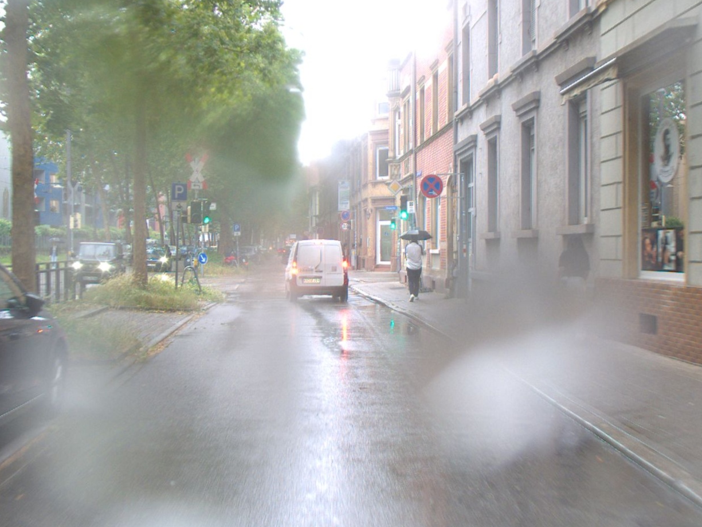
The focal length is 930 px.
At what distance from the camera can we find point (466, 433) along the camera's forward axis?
25.9 feet

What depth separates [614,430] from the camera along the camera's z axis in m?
8.09

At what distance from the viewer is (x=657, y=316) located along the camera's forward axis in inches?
486

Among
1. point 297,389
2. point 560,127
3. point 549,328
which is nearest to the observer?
point 297,389

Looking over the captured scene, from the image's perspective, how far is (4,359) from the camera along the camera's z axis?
5.16m

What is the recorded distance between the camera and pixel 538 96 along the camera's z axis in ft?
57.1

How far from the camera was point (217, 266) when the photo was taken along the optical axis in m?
56.5

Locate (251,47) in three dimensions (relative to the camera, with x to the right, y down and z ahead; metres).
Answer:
(-2.68, -5.53, 24.71)

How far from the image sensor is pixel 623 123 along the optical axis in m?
13.3

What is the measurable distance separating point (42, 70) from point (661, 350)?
29.2ft

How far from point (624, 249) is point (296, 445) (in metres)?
7.65

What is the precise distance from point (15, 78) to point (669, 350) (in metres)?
8.91

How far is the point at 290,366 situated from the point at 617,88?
6.13 metres

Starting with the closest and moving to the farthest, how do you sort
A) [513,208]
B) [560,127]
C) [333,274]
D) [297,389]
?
[297,389]
[560,127]
[513,208]
[333,274]

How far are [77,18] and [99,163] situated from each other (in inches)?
2284

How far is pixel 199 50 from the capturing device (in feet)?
66.5

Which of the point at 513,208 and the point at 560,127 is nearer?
the point at 560,127

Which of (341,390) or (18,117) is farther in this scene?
(18,117)

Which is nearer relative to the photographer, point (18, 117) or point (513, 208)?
point (18, 117)

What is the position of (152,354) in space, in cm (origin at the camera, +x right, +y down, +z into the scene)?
(-270, 117, 1248)

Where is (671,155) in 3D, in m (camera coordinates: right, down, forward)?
(4.15, -1.34, 12.05)

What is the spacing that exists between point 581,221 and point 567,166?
980 mm

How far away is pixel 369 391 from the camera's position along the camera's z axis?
32.9 feet
